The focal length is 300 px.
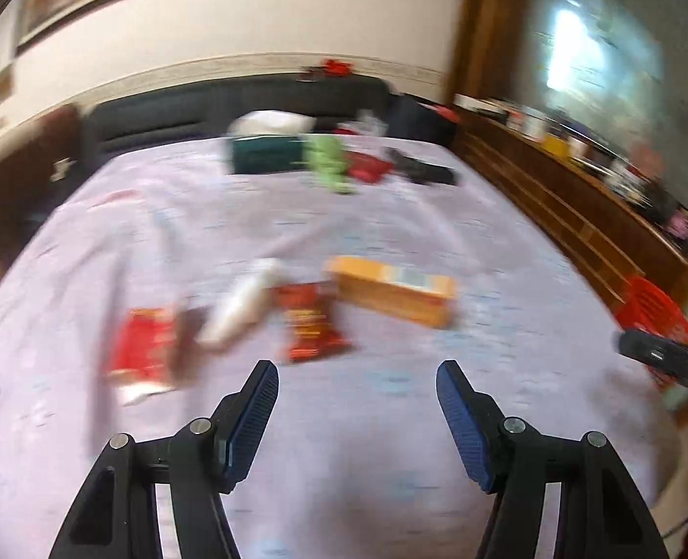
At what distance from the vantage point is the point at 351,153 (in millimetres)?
553

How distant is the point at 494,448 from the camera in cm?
6.3

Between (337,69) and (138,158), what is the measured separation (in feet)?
4.096

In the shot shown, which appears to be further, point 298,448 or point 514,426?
point 298,448

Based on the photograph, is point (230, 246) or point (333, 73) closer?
point (230, 246)

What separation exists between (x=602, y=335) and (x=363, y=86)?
1.553 metres

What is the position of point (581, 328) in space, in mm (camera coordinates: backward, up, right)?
(-279, -59, 289)

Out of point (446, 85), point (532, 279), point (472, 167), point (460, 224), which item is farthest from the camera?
point (446, 85)

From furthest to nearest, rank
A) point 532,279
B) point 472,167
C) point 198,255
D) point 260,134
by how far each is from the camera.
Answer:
point 472,167 → point 260,134 → point 532,279 → point 198,255

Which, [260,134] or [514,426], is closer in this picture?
[514,426]

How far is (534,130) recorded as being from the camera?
82.9cm

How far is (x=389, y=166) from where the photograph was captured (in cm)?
51.9

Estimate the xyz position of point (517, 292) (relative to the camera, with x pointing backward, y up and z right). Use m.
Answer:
(-0.319, -0.014, 0.208)

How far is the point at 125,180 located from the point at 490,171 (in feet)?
3.918

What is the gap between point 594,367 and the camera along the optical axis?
237 mm

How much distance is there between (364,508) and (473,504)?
2.99 inches

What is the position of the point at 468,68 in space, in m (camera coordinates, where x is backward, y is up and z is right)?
(-1.139, 1.069, 0.604)

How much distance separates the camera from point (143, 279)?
0.271 m

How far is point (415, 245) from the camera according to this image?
365 millimetres

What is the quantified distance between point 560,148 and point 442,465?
0.941m

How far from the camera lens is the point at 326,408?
7.88 inches

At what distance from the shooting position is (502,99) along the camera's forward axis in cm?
110.4

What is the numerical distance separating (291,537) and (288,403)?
0.097m
